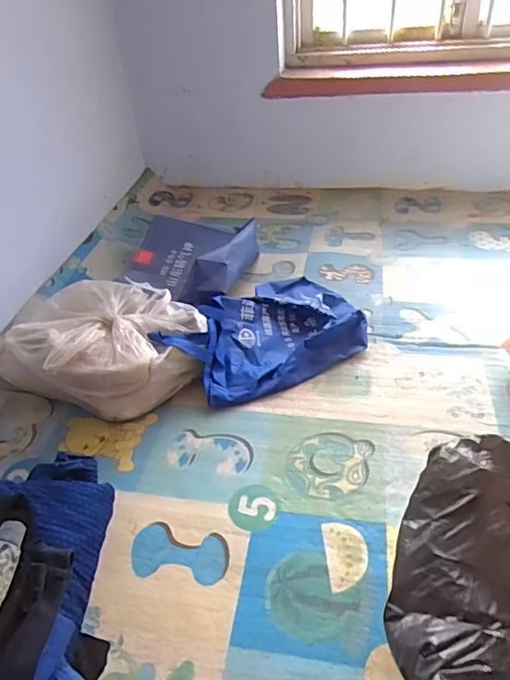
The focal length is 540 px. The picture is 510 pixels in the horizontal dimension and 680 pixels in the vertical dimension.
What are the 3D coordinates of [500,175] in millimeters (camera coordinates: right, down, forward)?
(817, -549, 1798)

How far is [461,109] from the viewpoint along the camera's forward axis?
1727 mm

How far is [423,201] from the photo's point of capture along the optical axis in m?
1.721

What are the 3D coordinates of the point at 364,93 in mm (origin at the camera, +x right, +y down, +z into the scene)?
(347, -780, 1709)

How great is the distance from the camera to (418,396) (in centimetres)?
102.0

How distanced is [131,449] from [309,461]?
12.63 inches

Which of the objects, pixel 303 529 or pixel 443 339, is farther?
pixel 443 339

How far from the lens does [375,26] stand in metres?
1.595

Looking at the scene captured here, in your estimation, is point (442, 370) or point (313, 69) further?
point (313, 69)

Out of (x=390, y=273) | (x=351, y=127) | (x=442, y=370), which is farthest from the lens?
(x=351, y=127)

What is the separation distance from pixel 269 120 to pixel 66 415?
118.5 centimetres

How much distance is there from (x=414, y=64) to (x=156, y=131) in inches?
32.74

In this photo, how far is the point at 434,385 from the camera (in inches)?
41.11

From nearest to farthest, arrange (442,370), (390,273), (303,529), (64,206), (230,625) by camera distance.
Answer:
1. (230,625)
2. (303,529)
3. (442,370)
4. (390,273)
5. (64,206)

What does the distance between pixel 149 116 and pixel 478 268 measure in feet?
3.660

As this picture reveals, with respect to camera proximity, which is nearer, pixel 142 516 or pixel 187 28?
pixel 142 516

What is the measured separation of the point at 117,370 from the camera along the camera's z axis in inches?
37.46

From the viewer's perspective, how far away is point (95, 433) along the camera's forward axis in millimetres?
1000

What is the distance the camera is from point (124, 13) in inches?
60.21

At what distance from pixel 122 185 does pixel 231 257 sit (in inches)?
26.13

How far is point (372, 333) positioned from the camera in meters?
1.177

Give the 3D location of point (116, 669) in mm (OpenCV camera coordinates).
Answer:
(-173, 412, 674)

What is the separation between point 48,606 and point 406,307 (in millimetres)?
945
